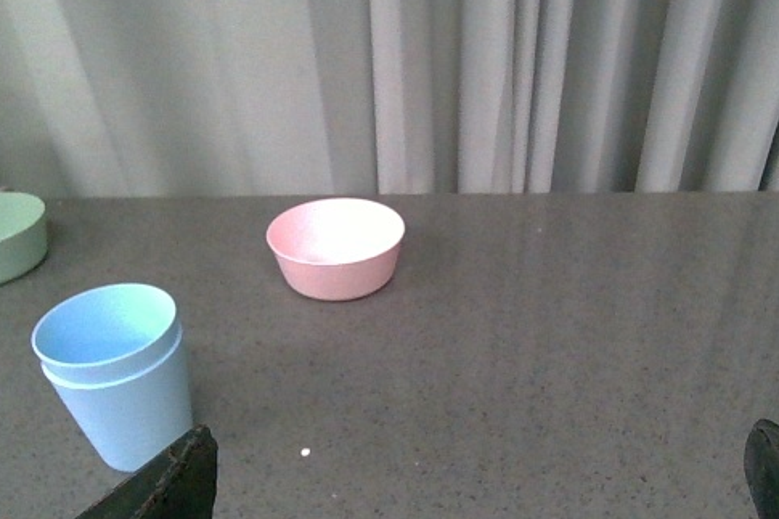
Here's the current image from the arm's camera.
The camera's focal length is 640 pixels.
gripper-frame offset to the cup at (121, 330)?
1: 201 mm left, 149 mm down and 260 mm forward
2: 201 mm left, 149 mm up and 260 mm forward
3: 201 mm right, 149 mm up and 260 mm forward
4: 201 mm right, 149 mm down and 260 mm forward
1

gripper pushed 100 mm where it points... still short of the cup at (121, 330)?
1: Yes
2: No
1

